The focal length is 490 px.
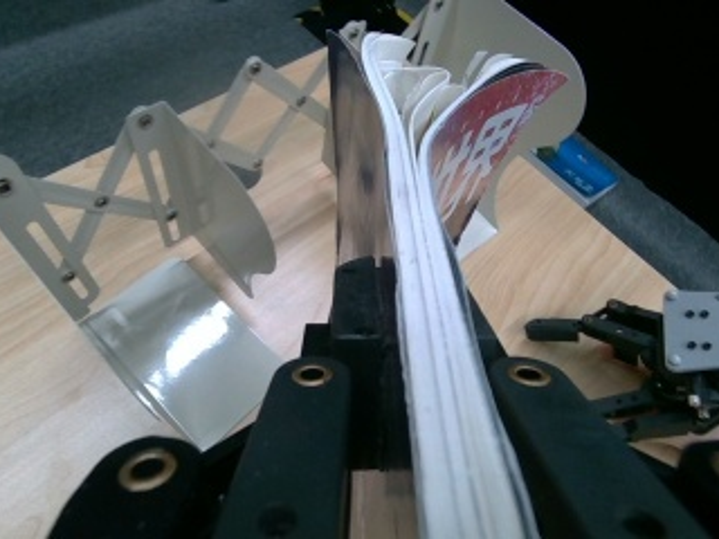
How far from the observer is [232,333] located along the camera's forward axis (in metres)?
0.368

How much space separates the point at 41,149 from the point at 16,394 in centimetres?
105.1

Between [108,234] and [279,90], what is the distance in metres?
0.184

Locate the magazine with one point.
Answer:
(423, 279)

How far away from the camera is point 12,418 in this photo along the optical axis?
315 mm

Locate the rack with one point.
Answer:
[147,203]

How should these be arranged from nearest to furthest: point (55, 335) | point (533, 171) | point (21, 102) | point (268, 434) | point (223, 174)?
1. point (268, 434)
2. point (223, 174)
3. point (55, 335)
4. point (533, 171)
5. point (21, 102)

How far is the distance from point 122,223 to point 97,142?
0.954 meters

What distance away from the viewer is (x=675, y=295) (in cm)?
31.2

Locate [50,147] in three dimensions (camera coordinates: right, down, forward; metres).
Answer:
(-0.750, -0.297, 1.153)

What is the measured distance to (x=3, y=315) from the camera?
1.128 ft

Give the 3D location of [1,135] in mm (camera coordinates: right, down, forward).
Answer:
(-866, -323, 1142)

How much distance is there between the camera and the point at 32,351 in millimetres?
337

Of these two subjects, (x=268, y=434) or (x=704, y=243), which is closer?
(x=268, y=434)

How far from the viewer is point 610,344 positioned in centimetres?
38.0

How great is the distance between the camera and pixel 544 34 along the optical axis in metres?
0.327

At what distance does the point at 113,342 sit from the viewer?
1.143 feet

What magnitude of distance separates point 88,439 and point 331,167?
0.281 m

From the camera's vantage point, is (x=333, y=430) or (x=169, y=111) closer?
(x=333, y=430)
